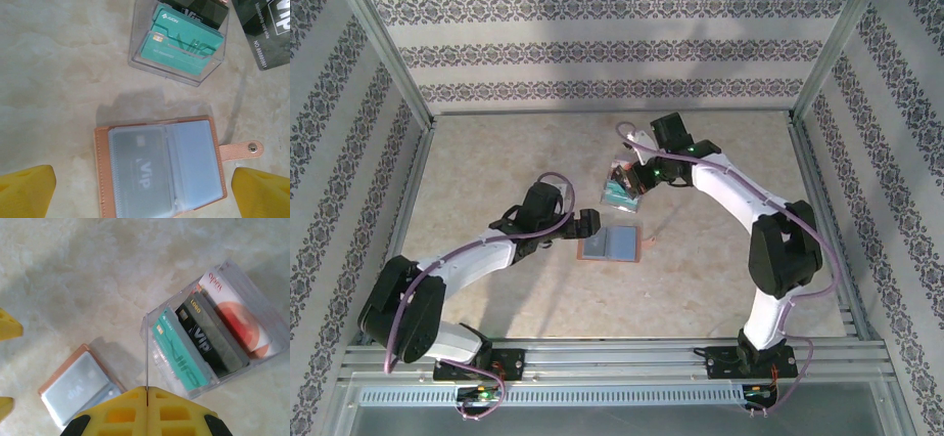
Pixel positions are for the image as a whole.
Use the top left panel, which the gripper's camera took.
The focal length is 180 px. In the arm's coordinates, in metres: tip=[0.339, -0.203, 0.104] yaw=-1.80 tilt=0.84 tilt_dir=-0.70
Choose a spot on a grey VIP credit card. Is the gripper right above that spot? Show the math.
Grey VIP credit card: at (143, 171)
Going straight down, the gripper lands at: (102, 168)
Gap right in the picture ≈ 0.040 m
Gap up in the picture ≈ -0.002 m
Picture right, in the arm's axes = (cos(yaw), sin(yaw)) = (cos(-1.80), sin(-1.80)) = (-0.227, -0.974)
Picture up, in the arm's axes = (-sin(yaw), cos(yaw)) = (0.974, -0.227)
Move = gap right · picture right + gap up · picture up = 0.040 · (-0.227, -0.974) + (-0.002) · (0.974, -0.227) = (-0.011, -0.039) m
Target = tip + move = (0.339, -0.203) + (-0.011, -0.039) = (0.328, -0.242) m
Distance to move = √((-0.011)² + (-0.039)²) = 0.041 m
Lined up (within 0.02 m)? 0.041 ≥ 0.02, so no
